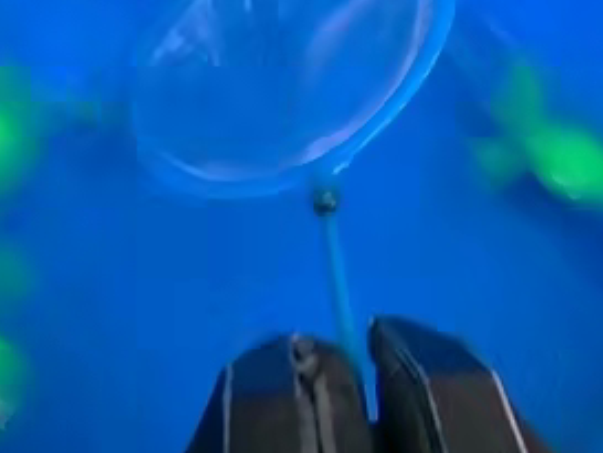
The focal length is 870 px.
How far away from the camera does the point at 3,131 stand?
0.603 feet

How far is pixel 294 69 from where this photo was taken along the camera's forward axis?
184 mm

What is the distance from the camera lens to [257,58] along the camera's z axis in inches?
7.39

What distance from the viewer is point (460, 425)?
0.221 ft

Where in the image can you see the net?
(290, 49)

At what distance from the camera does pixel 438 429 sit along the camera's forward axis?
6.7 cm

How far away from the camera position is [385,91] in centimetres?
17.3
